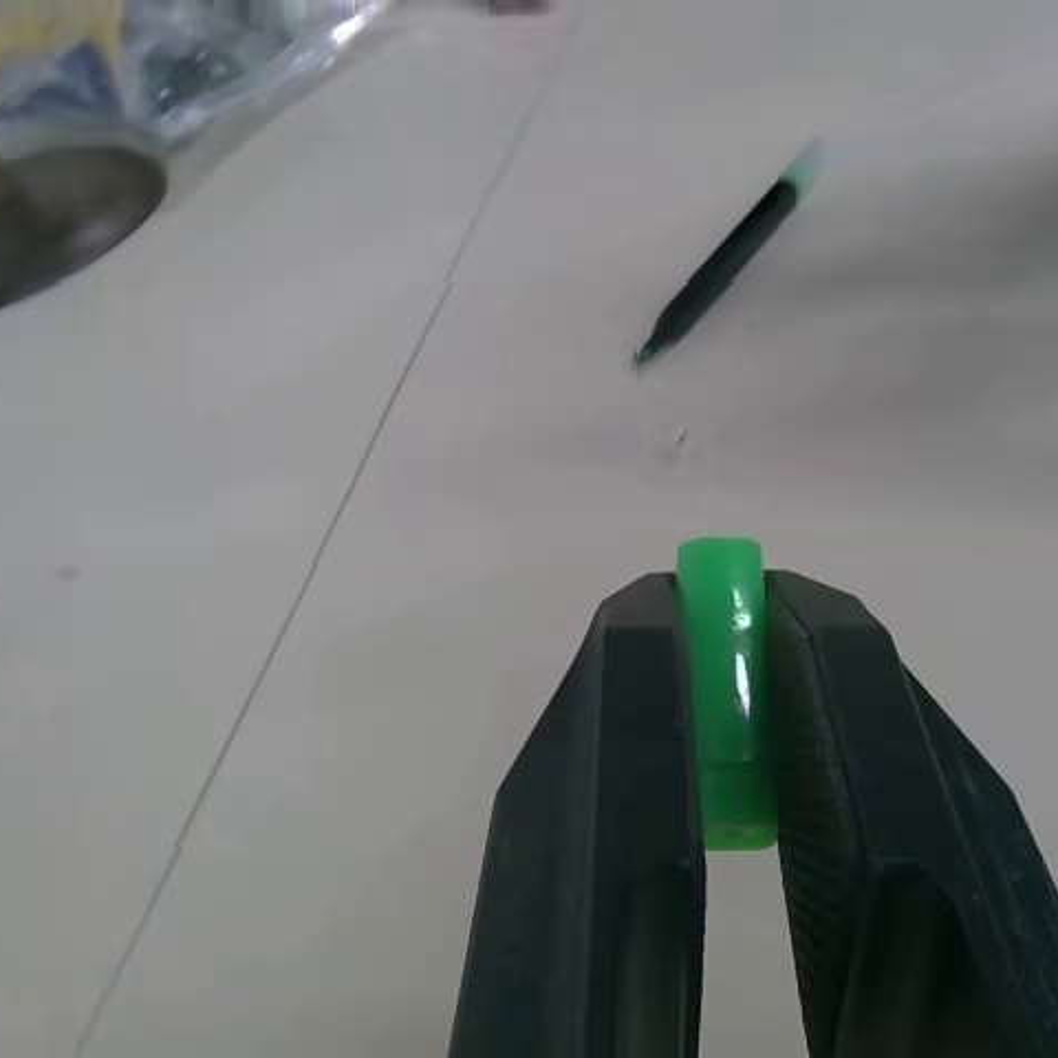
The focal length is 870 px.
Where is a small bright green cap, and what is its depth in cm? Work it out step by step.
Location: (726, 664)
Edges: (718, 539), (735, 850)
Size in the image = √((735 − 718)² + (850 − 539)²) = 311 px
Real size ≈ 3.2 cm
Depth = focal length × real size / size in the image = 870 × 3.2 / 311 = 9.0 cm
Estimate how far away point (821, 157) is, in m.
0.348
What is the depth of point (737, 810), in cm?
8.3
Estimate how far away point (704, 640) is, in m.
0.089
